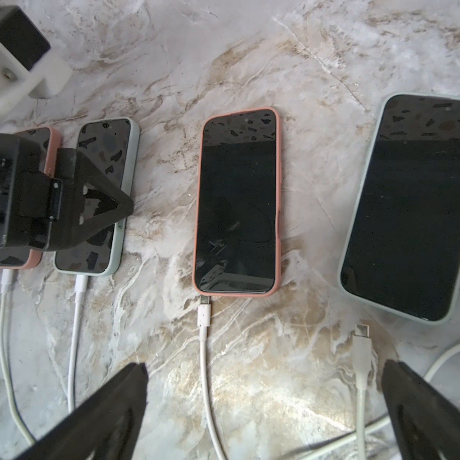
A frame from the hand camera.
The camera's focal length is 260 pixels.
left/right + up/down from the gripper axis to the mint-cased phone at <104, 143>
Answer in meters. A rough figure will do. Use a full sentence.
In gripper coordinates, pointing the fingers straight at the mint-cased phone at <104, 143> calls for a shift of 0.17 m left and 0.04 m up.

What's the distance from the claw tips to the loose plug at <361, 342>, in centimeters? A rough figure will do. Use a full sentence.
The distance separating the loose plug at <361, 342> from the fingertips is 8 cm.

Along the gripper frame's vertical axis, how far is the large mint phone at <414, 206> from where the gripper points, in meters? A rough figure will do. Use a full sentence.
The up/down move of the end effector in its own frame that lines it up with the large mint phone at <414, 206> is 0.02 m up.

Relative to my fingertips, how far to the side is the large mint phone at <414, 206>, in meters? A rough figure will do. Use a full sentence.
To be in line with the large mint phone at <414, 206>, the fingertips should slide 0.10 m right.

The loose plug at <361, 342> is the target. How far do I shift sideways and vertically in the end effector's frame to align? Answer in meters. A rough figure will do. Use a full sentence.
To center the loose plug at <361, 342> on the tool axis, the gripper moves 0.06 m right and 0.04 m down.

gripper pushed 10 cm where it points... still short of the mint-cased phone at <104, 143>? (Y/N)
Y.

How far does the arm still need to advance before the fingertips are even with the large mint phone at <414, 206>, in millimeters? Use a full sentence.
Measured along the approach axis, the fingertips are short of the large mint phone at <414, 206> by 103 mm.

